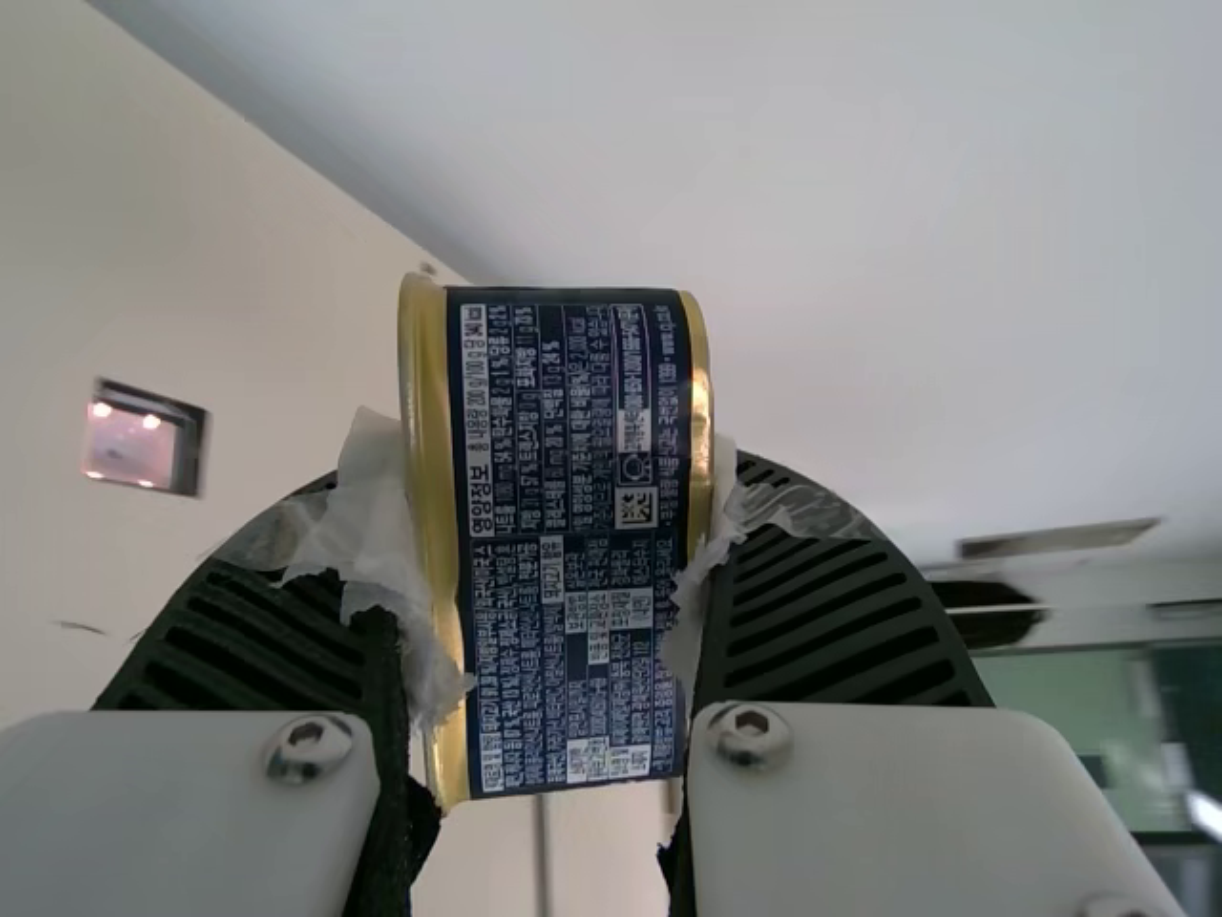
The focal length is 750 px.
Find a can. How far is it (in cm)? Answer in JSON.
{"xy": [558, 405], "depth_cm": 10.8}
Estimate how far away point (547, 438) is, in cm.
10.8
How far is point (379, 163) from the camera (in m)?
0.566
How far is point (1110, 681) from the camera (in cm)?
329.8
